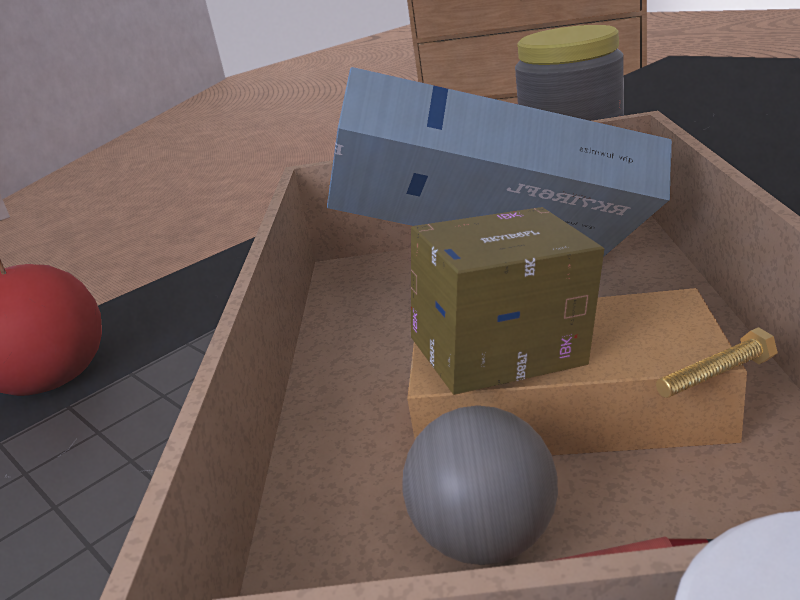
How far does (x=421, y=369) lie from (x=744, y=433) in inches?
5.54

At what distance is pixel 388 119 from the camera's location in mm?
372

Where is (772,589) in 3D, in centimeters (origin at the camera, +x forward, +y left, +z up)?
(12.5, -6.3, -4.9)

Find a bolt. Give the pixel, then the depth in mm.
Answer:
[720,363], 285 mm

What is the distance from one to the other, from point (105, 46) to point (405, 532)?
4.133 meters

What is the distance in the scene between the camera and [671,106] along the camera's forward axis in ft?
2.522

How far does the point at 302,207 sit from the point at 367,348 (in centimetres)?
14.6

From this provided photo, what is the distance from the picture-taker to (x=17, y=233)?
8.887 ft

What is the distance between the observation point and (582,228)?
429 mm

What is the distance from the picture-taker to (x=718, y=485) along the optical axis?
0.950ft

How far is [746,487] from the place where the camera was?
0.940 ft

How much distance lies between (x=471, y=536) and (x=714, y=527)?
9.6 centimetres

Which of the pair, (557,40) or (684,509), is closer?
(684,509)

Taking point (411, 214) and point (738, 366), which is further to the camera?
point (411, 214)

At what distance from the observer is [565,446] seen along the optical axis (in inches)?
12.43

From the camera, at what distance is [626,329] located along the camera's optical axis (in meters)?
0.330

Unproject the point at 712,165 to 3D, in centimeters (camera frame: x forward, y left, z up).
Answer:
(39.9, -17.0, 7.3)

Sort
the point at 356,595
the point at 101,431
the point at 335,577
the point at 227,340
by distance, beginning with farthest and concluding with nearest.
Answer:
the point at 101,431, the point at 227,340, the point at 335,577, the point at 356,595
